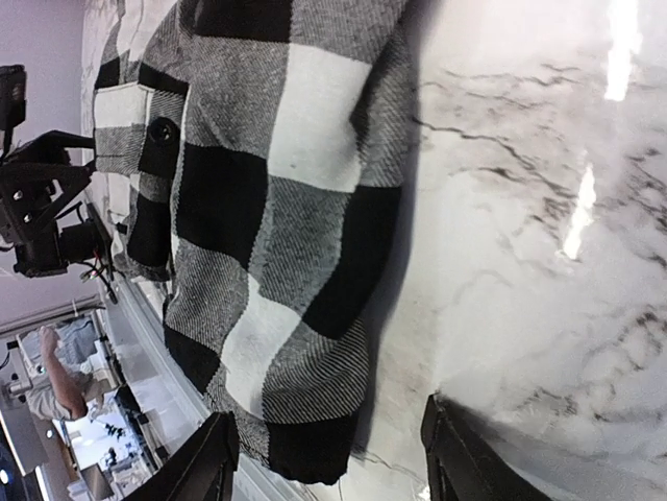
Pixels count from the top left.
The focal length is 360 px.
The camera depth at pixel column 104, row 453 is 271 centimetres.
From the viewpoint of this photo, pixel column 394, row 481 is 11 centimetres away.
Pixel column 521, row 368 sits 7 centimetres from the camera.
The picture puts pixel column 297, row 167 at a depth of 9 centimetres.
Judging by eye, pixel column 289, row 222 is 10 centimetres from the camera.
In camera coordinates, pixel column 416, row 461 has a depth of 10 centimetres.
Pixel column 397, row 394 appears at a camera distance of 10 centimetres.
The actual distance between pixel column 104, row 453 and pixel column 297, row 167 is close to 399 centimetres.
